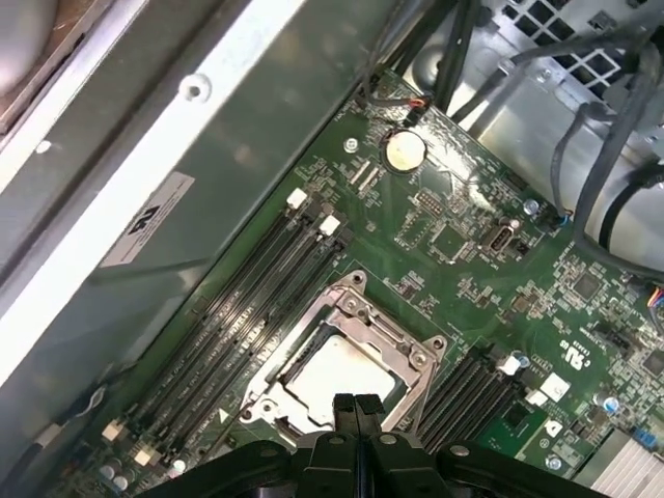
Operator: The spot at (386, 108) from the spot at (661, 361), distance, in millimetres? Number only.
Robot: 207
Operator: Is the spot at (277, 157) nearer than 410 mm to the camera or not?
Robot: yes
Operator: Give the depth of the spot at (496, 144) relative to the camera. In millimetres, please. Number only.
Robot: 233
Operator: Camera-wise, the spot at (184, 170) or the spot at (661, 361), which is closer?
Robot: spot at (184, 170)
